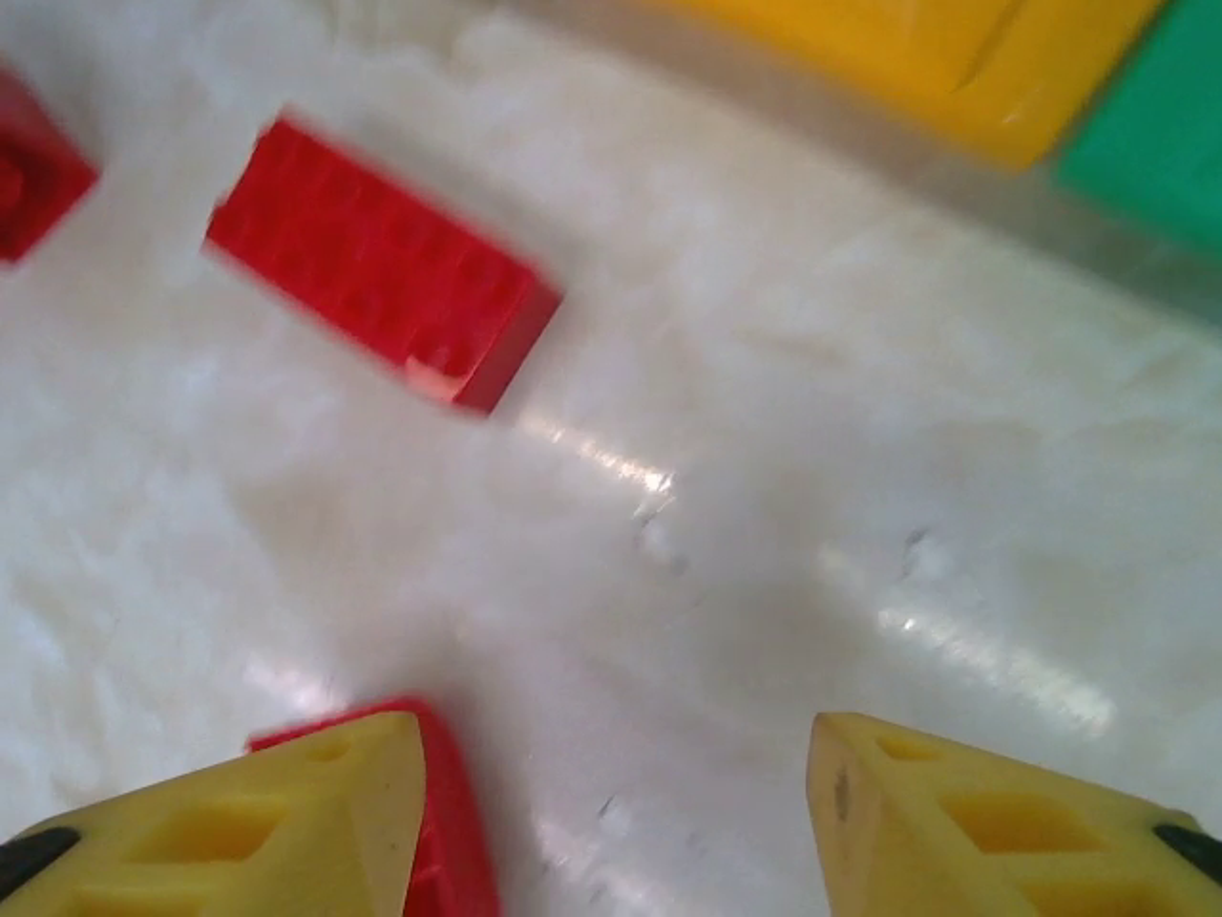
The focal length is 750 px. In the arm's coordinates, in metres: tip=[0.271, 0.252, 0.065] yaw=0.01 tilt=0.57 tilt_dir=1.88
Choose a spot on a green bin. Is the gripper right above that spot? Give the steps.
Green bin: pixel (1156, 144)
Going straight down, the gripper lands at: (666, 671)
Gap right in the picture ≈ 0.074 m
Gap up in the picture ≈ 0.079 m
Picture right, in the arm's axes = (cos(yaw), sin(yaw)) = (cos(0.01), sin(0.01)) = (1.000, 0.010)
Picture up, in the arm's axes = (-sin(yaw), cos(yaw)) = (-0.010, 1.000)
Move = gap right × picture right + gap up × picture up = 0.074 × (1.000, 0.010) + 0.079 × (-0.010, 1.000) = (0.073, 0.080) m
Goal = tip + move = (0.271, 0.252) + (0.073, 0.080) = (0.344, 0.332) m
Distance to move = √(0.073² + 0.080²) = 0.108 m
Lined up (within 0.02 m)? 0.108 ≥ 0.02, so no
